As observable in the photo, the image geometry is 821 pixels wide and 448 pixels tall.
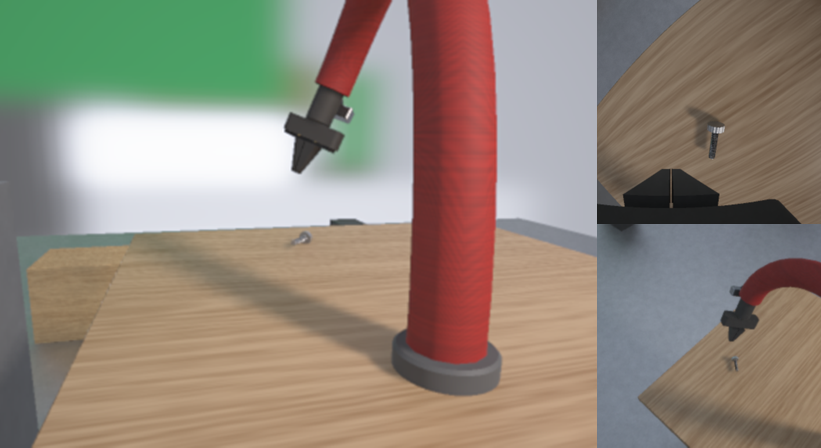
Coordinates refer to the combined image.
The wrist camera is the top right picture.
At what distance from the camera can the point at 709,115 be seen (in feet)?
0.798

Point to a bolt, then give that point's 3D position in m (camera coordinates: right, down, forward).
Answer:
(714, 129), at (0.008, 0.022, 0.223)

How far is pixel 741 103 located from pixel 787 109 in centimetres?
6.6

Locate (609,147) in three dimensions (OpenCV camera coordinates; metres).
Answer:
(-0.191, 0.067, 0.287)

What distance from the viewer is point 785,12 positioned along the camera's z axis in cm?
19.1

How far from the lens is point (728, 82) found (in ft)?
0.746

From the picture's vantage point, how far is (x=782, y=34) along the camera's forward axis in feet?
0.656

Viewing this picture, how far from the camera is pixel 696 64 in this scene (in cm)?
22.6

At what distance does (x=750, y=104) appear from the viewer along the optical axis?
23.2 centimetres

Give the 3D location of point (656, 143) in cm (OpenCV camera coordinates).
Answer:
(-8.6, 5.1, 26.8)

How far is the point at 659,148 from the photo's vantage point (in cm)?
27.0

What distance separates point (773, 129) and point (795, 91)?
61 mm

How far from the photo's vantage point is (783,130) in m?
0.235
